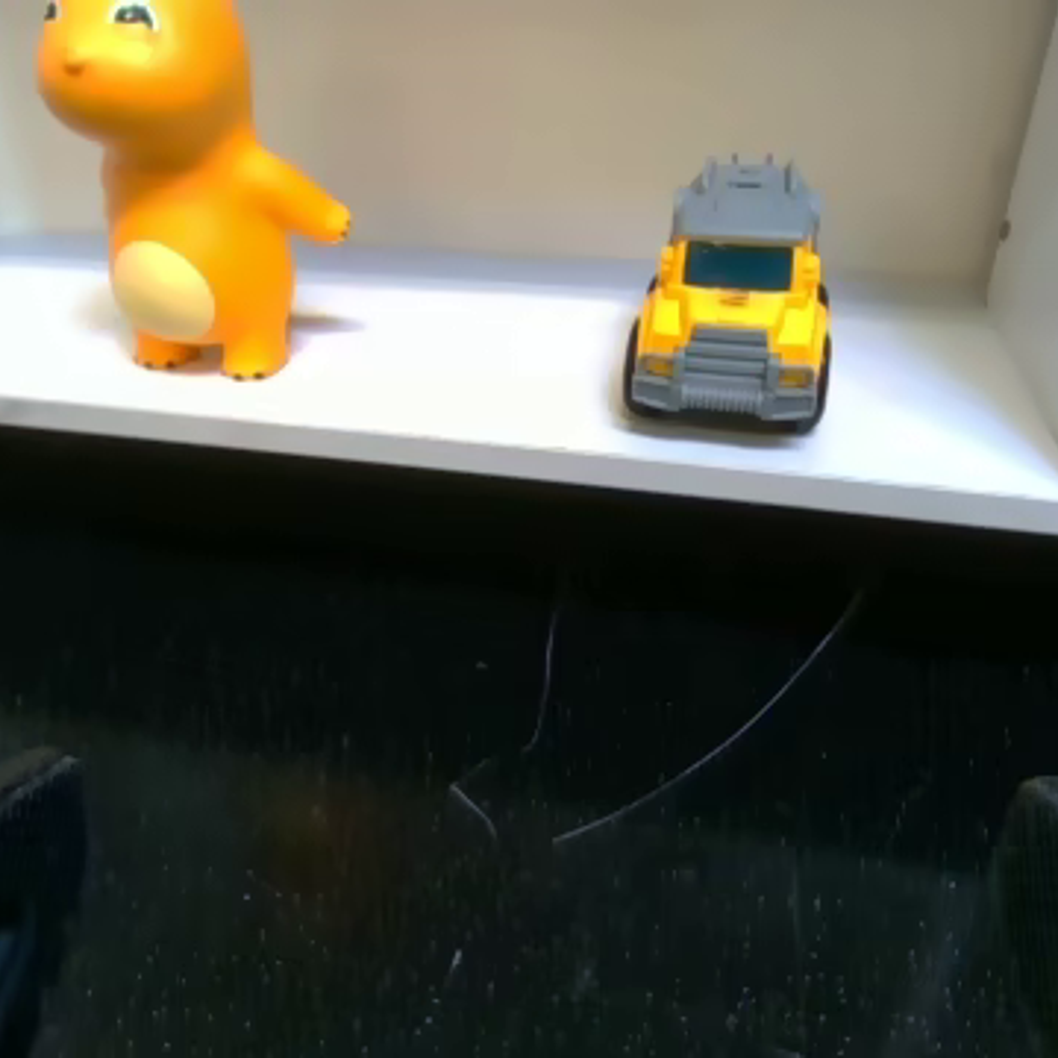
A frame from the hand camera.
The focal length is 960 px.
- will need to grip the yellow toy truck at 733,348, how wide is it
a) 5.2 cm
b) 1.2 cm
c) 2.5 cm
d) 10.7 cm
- a
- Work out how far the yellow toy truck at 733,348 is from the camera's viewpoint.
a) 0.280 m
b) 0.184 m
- a
